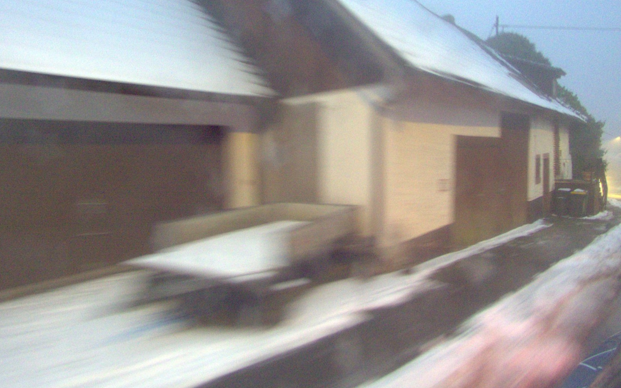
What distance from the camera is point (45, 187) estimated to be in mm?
4890

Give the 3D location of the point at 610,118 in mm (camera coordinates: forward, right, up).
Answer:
(19218, 14570, 3542)

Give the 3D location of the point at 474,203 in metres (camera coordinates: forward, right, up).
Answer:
(8.32, 3.48, -0.18)

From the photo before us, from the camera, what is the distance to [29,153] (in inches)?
186

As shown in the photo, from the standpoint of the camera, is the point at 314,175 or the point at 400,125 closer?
the point at 400,125

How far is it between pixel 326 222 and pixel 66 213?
362 cm

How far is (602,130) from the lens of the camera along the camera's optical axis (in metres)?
18.9

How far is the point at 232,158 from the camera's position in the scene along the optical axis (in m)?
7.15

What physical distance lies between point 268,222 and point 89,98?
3130mm

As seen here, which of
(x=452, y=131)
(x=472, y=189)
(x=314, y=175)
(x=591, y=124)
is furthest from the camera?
(x=591, y=124)

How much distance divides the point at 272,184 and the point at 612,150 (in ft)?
67.9

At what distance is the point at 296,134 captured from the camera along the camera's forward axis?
6742 millimetres

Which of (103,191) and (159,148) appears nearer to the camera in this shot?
(103,191)

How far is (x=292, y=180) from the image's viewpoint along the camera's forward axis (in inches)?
272

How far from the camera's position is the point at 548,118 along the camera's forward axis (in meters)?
14.0

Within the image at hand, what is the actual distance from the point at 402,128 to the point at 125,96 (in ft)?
13.6

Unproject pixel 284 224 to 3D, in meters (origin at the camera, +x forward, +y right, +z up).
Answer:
(6.04, -0.41, -0.47)

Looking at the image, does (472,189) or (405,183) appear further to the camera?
(472,189)

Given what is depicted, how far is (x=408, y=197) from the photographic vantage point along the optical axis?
19.8ft

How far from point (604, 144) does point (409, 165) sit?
20.1m

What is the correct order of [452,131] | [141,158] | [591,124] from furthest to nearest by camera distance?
[591,124] > [452,131] > [141,158]

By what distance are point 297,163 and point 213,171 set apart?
5.21 feet

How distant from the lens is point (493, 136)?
29.7 ft
